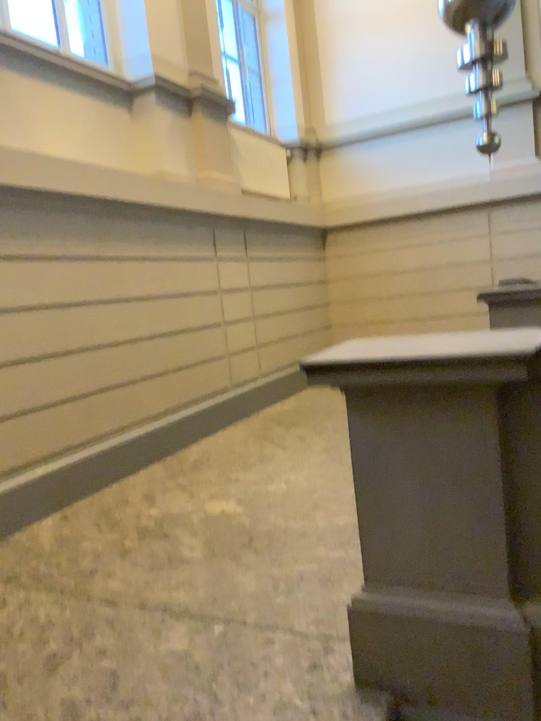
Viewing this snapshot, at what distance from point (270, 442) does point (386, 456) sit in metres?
3.13

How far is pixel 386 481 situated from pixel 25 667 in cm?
140

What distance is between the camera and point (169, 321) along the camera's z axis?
4863 mm

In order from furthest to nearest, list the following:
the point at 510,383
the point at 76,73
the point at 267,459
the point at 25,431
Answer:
the point at 76,73
the point at 267,459
the point at 25,431
the point at 510,383

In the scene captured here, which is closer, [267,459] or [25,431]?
[25,431]

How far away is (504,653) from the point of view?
155 centimetres

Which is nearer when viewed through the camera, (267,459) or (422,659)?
(422,659)

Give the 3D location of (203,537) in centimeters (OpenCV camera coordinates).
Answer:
(-33, 91, 295)

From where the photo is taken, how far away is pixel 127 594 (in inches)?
97.1

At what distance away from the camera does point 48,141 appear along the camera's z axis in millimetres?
4238

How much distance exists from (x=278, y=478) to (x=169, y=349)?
1.61 metres

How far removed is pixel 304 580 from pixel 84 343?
2296 millimetres

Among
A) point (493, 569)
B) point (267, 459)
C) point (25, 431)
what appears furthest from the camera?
point (267, 459)

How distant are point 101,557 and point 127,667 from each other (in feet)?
3.12

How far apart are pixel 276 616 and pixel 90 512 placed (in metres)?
1.73

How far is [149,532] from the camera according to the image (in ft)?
10.2

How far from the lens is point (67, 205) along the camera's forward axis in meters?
3.91

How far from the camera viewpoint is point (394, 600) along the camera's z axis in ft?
5.51

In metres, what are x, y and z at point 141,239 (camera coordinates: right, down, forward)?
(-0.99, -0.87, 4.60)

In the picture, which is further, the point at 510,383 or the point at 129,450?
the point at 129,450

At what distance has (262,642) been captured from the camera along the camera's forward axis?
2.02 m

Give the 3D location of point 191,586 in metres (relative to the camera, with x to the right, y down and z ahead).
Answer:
(-0.32, 0.96, 2.47)

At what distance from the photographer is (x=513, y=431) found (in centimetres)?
151
